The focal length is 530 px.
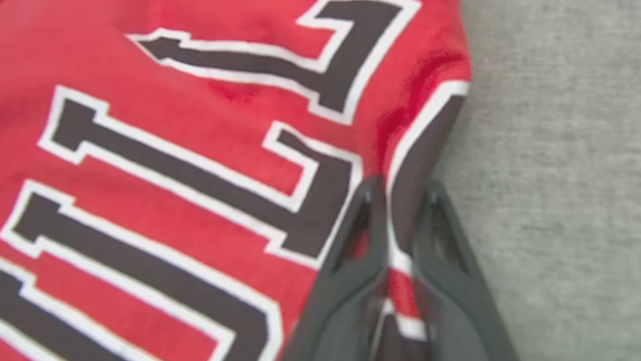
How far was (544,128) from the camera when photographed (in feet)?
0.329

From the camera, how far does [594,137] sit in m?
0.095

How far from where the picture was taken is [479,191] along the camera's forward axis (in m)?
0.097

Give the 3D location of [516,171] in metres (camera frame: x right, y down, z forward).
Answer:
(0.037, -0.002, 0.097)

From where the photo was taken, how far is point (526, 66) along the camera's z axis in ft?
0.366

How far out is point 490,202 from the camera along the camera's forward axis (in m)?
0.095

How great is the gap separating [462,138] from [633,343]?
0.162 ft

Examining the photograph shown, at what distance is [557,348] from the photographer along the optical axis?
7.7 centimetres

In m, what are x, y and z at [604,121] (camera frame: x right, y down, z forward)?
(0.056, -0.012, 0.096)

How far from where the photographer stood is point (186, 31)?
137mm

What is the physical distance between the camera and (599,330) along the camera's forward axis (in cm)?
7.6

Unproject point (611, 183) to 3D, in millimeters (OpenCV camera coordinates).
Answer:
(52, 1, 89)

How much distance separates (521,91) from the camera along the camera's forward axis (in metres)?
0.108
